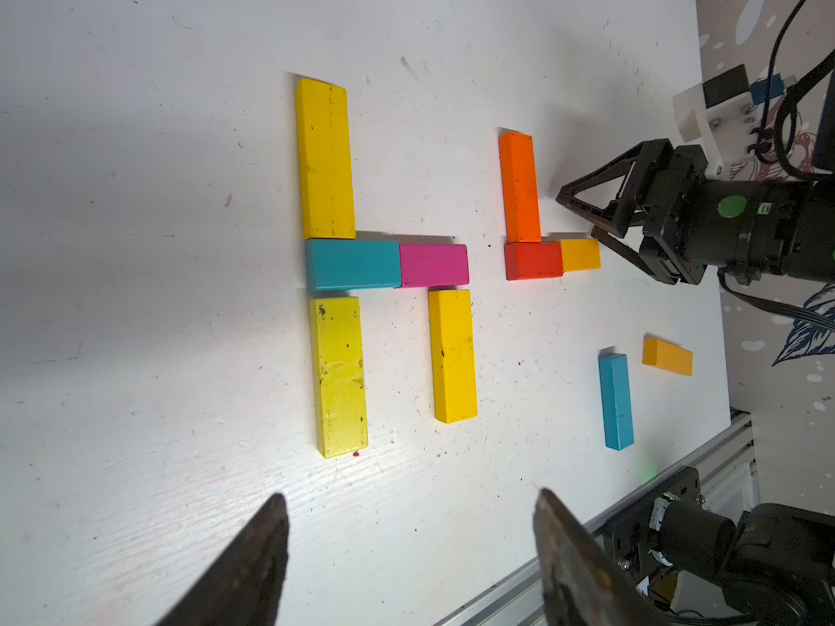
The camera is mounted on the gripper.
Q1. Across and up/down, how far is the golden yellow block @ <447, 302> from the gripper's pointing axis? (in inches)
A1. Right by 1.1 in; down by 1.1 in

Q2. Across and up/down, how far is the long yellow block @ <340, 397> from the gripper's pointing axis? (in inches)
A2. Left by 1.6 in; down by 2.2 in

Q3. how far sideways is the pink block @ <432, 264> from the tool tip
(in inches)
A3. Right by 0.7 in

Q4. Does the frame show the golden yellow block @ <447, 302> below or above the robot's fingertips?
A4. Above

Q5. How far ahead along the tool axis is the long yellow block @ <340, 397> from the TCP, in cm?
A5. 10.5 cm

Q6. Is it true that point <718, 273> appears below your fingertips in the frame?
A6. No

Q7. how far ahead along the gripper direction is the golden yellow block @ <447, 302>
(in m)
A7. 0.168 m

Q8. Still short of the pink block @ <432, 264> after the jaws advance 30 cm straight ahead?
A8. No

